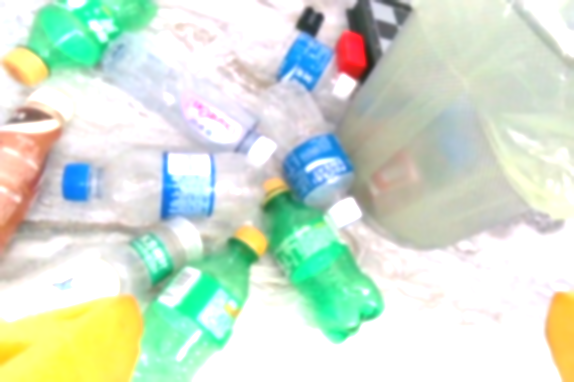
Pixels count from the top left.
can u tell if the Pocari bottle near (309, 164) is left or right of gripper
Left
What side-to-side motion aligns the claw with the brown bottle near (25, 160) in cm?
23 cm to the left
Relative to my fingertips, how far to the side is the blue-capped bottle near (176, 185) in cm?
13 cm to the left
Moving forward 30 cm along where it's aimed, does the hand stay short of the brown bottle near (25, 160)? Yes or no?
No
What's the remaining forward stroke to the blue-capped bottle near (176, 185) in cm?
22 cm
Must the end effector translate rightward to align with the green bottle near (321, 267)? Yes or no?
No
